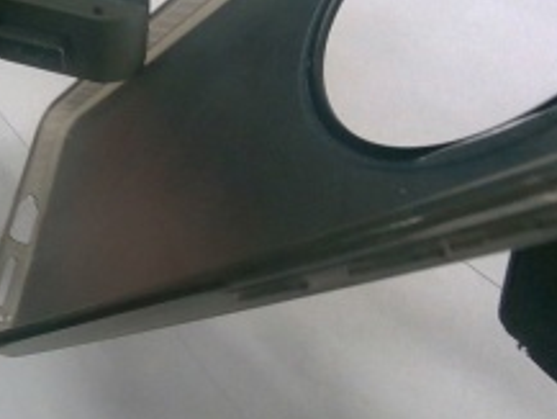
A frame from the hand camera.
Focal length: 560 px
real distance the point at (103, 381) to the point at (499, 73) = 7.9 inches
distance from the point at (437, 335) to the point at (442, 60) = 4.6 inches
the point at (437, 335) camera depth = 7.9 inches
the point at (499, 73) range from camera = 9.4 inches
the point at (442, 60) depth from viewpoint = 9.8 inches
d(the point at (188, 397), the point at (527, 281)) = 5.8 inches
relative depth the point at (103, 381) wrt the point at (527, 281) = 4.9 inches
